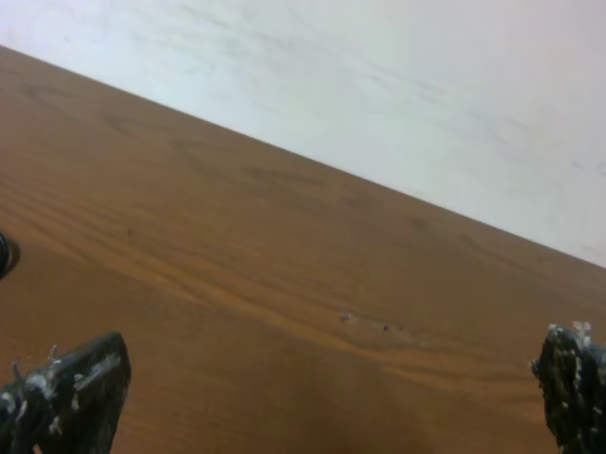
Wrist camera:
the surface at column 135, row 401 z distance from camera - 9.8 in.
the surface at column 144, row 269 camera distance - 13.3 in.
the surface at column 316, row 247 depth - 16.9 in.
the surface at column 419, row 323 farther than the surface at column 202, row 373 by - 3.9 in.
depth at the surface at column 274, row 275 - 14.8 in.
